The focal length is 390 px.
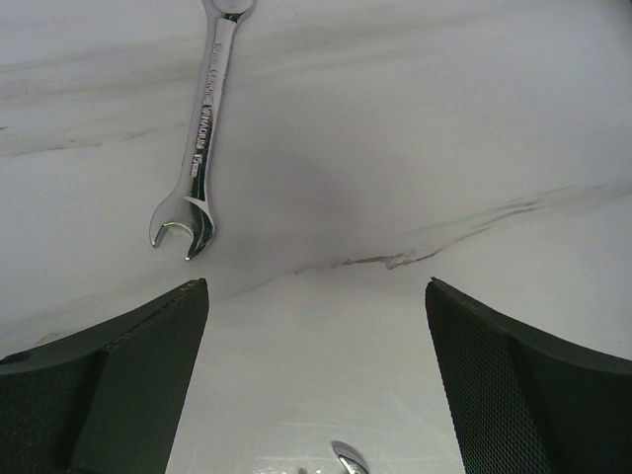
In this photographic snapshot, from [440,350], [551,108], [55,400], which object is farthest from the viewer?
[551,108]

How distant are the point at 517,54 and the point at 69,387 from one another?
264 millimetres

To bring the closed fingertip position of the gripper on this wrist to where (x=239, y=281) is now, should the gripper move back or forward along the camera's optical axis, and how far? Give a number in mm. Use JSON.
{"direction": "forward", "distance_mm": 49}

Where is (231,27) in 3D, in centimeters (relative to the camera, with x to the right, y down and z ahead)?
(-4.6, -11.5, 20.8)

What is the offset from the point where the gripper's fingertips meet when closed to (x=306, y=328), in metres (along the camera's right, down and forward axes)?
(0.001, 0.028, 0.050)

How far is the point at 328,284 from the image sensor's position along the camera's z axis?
20.3 centimetres

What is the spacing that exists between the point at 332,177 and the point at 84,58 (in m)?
0.147

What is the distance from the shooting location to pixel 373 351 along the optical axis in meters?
0.201

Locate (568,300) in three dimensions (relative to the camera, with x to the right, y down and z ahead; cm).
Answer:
(14.0, 3.4, 21.3)

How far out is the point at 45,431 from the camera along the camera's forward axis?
65mm

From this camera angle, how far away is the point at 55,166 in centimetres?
19.8

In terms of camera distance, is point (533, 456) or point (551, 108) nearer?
point (533, 456)

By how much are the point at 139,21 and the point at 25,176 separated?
10.2cm

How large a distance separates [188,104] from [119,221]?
0.072 metres

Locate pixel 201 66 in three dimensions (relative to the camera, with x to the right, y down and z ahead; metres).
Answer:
(-0.062, -0.093, 0.208)

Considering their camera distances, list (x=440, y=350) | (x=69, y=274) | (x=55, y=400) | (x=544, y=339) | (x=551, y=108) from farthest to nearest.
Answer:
(x=551, y=108) > (x=69, y=274) > (x=440, y=350) > (x=544, y=339) > (x=55, y=400)

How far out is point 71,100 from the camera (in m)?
0.202

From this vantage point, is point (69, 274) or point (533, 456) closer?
point (533, 456)

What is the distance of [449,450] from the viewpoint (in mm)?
199

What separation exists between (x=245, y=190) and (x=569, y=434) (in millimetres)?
171

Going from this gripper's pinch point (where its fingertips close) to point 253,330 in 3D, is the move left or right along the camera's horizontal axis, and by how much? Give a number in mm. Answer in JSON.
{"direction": "left", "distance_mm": 26}

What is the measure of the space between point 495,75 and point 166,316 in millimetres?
219

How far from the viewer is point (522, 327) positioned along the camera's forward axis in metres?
0.096

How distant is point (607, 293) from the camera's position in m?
0.215

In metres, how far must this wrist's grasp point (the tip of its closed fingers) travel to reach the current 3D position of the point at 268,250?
0.057

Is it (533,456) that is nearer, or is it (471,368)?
(533,456)

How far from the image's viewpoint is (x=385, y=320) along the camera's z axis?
203 millimetres
